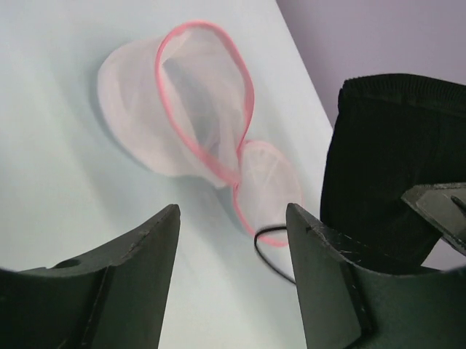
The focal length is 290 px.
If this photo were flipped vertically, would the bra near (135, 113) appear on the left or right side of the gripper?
left
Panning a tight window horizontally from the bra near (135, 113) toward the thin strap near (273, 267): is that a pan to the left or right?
right
